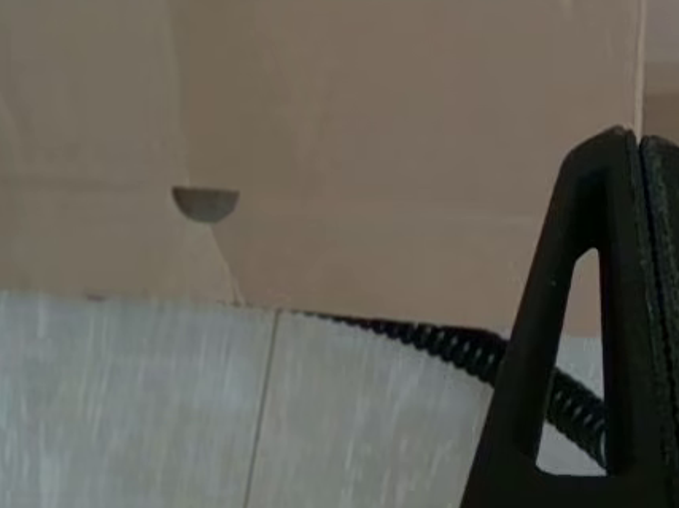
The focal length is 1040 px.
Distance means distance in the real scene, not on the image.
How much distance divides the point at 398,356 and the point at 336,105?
0.177 meters

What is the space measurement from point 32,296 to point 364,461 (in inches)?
6.80

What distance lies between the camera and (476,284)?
0.360 metres

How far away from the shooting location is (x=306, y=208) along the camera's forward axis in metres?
0.378

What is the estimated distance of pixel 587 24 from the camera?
0.320 m

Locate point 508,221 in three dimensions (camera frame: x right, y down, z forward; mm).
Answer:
(58, -11, 350)

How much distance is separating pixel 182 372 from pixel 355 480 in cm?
10.3

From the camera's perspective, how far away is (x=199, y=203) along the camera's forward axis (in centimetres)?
38.8

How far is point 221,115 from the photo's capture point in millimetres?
375

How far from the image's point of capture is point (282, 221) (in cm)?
38.2

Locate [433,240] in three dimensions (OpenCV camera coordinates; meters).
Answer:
(0.034, -0.005, 0.365)

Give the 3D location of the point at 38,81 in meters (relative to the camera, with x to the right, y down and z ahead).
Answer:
(-0.099, -0.059, 0.375)

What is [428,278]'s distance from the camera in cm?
36.9

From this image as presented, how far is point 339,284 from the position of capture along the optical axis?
0.380 m

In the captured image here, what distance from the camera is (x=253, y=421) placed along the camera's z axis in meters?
0.514
